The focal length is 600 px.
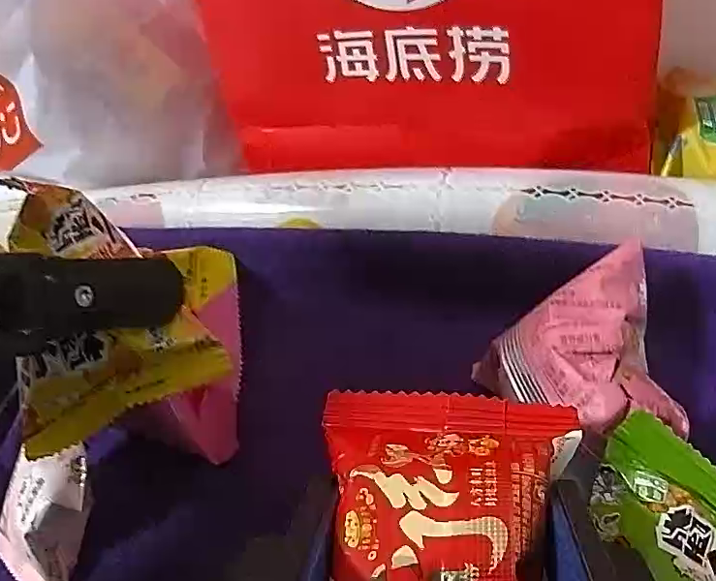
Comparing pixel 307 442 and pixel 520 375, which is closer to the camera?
pixel 520 375

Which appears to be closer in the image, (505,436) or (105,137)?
(505,436)

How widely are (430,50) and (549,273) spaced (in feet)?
0.381

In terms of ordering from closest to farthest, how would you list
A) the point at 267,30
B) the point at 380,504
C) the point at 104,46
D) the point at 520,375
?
the point at 380,504 → the point at 520,375 → the point at 267,30 → the point at 104,46

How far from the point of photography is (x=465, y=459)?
0.106 m

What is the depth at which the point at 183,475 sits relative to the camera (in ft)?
0.682

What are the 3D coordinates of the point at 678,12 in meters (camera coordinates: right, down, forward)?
(0.181, -0.171, 0.289)

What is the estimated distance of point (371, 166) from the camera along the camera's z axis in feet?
1.011

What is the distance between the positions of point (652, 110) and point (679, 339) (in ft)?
0.358

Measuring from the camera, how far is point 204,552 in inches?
7.19

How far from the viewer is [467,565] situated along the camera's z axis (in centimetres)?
9.4

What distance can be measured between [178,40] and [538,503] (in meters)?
0.340

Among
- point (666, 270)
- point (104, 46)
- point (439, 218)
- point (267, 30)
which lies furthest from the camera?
point (104, 46)

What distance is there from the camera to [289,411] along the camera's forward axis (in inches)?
8.76

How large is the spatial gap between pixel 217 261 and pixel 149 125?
128 mm

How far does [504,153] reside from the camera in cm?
27.3

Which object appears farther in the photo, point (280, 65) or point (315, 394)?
point (280, 65)

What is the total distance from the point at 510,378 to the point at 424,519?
0.080m

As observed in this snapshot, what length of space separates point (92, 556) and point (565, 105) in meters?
0.266

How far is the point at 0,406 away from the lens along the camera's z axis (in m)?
0.238

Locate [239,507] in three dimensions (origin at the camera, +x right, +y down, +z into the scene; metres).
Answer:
(-0.042, 0.073, 0.194)

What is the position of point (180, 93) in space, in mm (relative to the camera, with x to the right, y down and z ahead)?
(-111, -121, 343)

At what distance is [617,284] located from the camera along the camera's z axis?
165 mm
